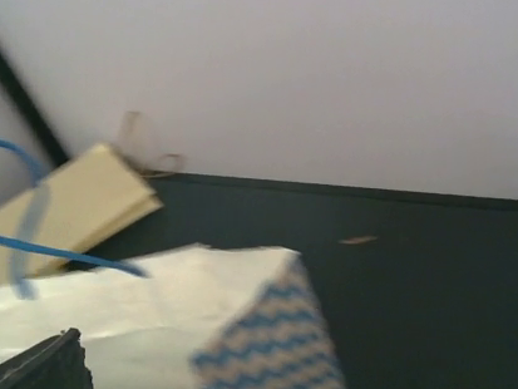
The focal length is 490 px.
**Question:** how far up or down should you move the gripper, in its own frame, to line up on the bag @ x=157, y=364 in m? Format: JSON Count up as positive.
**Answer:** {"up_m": -0.168}

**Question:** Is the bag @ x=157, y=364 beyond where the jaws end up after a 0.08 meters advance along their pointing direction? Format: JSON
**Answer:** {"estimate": true}

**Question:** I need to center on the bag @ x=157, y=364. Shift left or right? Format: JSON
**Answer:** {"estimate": "left"}

